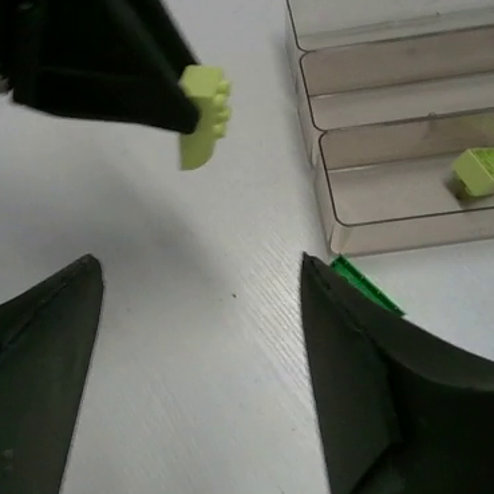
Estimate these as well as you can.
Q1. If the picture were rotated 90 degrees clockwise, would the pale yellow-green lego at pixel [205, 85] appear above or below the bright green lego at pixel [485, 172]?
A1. above

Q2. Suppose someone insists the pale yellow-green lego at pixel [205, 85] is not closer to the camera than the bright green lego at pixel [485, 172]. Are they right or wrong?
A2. wrong

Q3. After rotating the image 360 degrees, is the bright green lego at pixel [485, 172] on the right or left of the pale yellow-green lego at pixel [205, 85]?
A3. right

